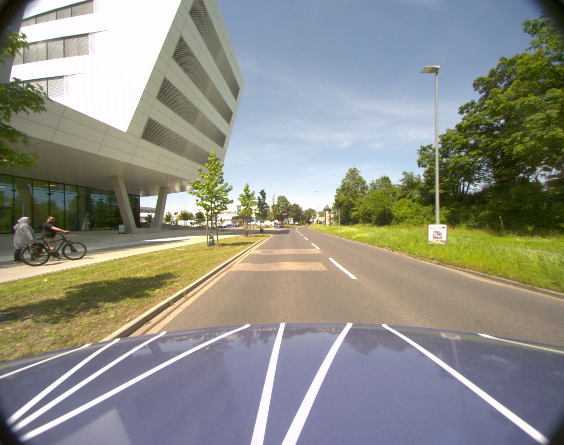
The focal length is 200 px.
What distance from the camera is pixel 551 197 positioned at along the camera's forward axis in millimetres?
15440

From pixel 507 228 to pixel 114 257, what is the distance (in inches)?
1139

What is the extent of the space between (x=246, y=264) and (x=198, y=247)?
627cm

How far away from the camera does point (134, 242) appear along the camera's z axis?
17.2m

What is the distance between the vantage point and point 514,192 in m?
16.2

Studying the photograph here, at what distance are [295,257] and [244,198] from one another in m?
12.8

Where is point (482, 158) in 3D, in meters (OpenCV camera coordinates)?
(19.22, -6.38, 19.12)

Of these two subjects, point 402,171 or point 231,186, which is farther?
point 402,171

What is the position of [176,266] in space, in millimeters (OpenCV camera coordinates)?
(-3767, 1498, 7020)

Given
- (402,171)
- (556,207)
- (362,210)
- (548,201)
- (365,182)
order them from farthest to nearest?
(365,182) → (362,210) → (402,171) → (548,201) → (556,207)

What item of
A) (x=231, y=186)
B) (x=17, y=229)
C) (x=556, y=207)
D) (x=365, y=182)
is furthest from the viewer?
(x=365, y=182)

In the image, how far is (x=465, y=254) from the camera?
689cm

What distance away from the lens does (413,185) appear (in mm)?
37361

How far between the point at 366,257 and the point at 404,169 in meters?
37.4

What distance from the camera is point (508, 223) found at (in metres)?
18.4

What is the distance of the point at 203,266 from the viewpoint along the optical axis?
23.7 ft

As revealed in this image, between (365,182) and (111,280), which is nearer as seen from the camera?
(111,280)

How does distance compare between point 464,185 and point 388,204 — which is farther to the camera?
point 388,204

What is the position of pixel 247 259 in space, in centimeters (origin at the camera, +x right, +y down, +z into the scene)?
(-163, 157, 893)

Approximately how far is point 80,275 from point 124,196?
22.3 metres

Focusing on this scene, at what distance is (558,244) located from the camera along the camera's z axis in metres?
9.18

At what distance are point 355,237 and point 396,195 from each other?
29.6 m

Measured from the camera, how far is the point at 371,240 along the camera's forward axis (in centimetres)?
1325
